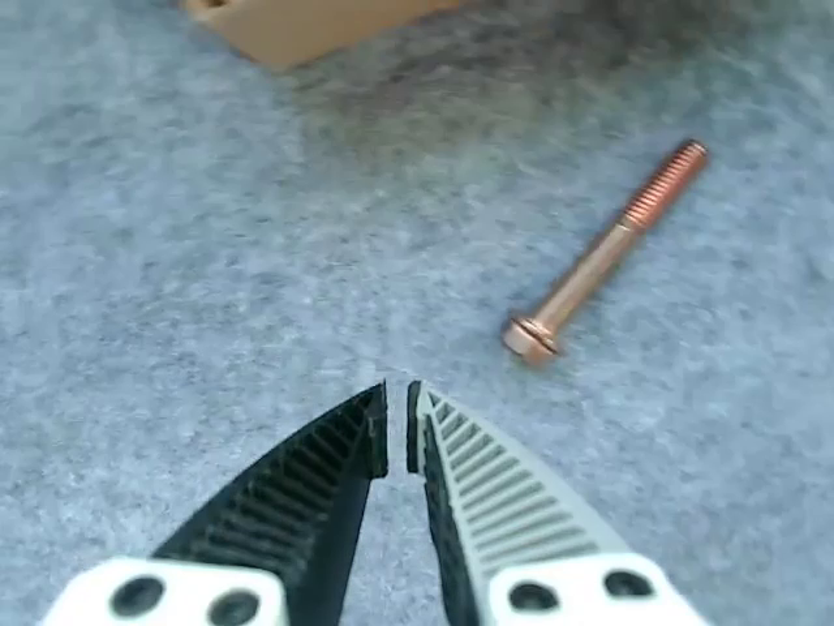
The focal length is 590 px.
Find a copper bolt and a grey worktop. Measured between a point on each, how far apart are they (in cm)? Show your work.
Copper bolt: pixel (607, 252), depth ≈ 15.8 cm
Grey worktop: pixel (196, 260), depth ≈ 17.0 cm
Difference in the image plane ≈ 11.5 cm
Depth difference = 17.0 - 15.8 = 1.2 cm
Distance = sqrt(difference in the image plane^2 + depth difference^2) = sqrt(11.5^2 + 1.2^2) = 11.6 cm
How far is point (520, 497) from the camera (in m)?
0.09
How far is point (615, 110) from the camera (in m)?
0.16
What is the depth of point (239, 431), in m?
0.18
